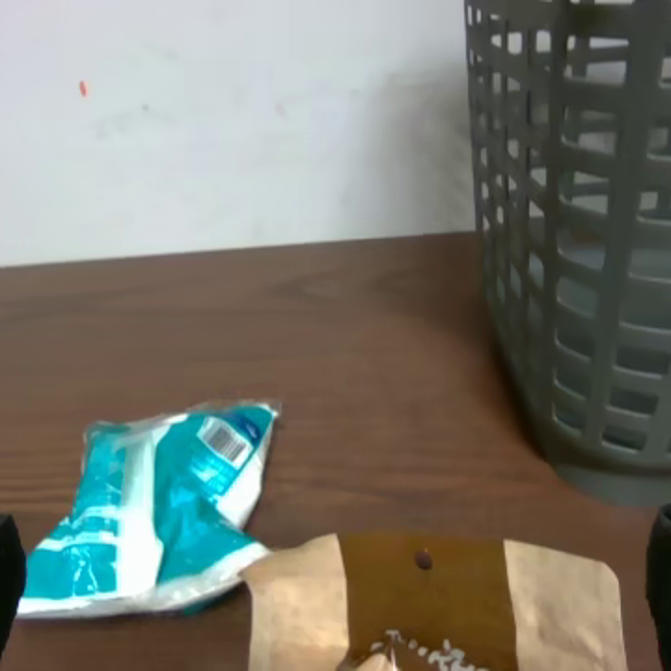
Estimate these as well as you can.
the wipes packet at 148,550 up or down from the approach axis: Down
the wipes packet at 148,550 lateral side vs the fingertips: Left
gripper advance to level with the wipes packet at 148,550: 12.1 cm
